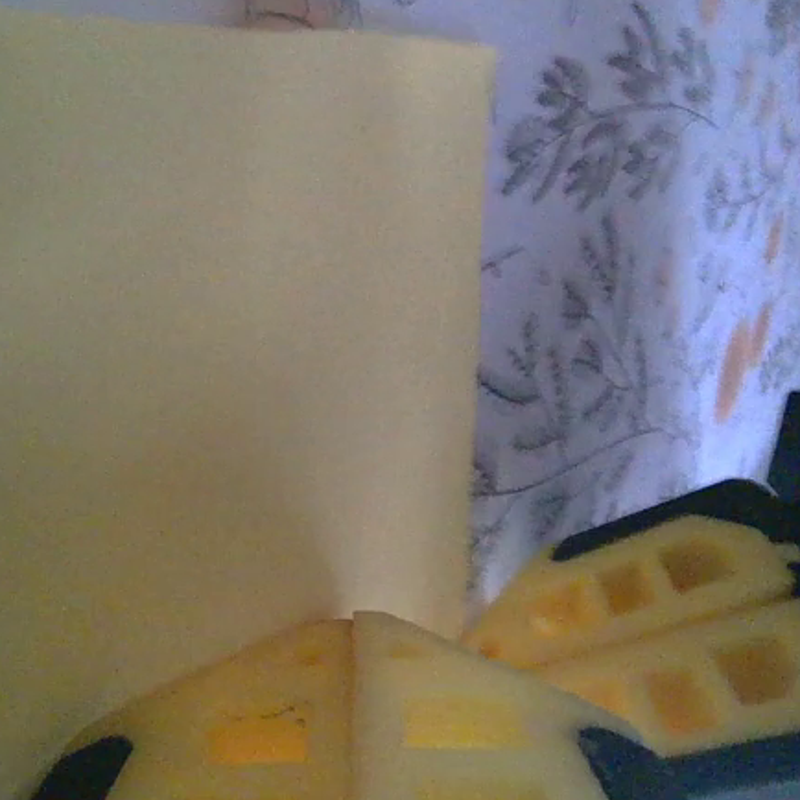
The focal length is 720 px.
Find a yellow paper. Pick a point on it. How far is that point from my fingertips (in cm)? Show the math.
Where the fingertips would meet: at (353, 652), depth ≈ 9.4 cm
Yellow paper: at (109, 295), depth ≈ 6.1 cm
Forward = object depth − fingertip depth = 6.1 − 9.4 = -3.3 cm
Right of the fingertips ≈ -2.1 cm
Down from the fingertips ≈ -4.2 cm
Total distance = √(forward² + right² + down²) = √((-3.3)² + (-2.1)² + (-4.2)²) = 5.7 cm
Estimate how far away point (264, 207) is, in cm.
7.2
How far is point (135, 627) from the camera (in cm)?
7.0
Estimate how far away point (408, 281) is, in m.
0.093
